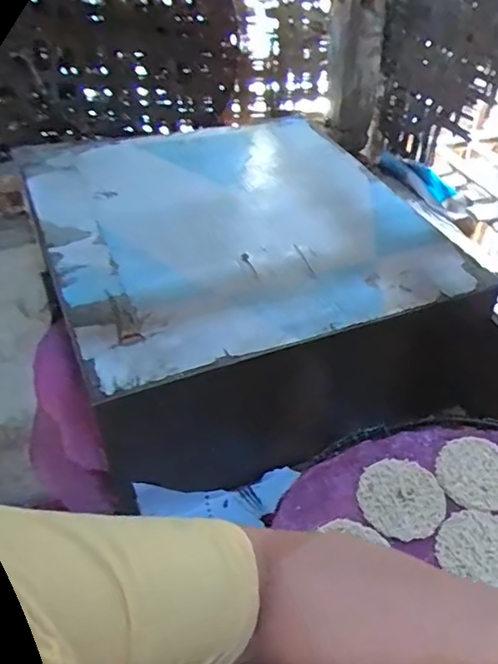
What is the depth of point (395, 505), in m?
0.533
